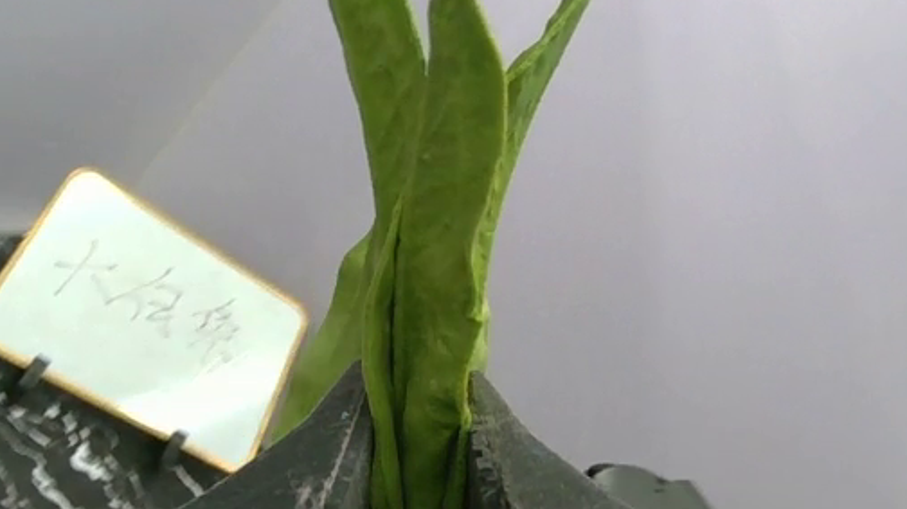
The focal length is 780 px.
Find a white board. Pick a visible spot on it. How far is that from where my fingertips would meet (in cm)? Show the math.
Where the fingertips would meet: pixel (420, 388), depth ≈ 14.9 cm
White board: pixel (166, 335), depth ≈ 78.7 cm
Ahead = object depth - fingertip depth = 78.7 - 14.9 = 63.8 cm
Right of the fingertips ≈ -26.5 cm
Down from the fingertips ≈ 2.8 cm
Total distance = √(ahead² + right² + down²) = √(63.8² + (-26.5)² + 2.8²) = 69.1 cm
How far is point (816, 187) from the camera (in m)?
0.751
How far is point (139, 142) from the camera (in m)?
0.947
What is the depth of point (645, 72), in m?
0.795
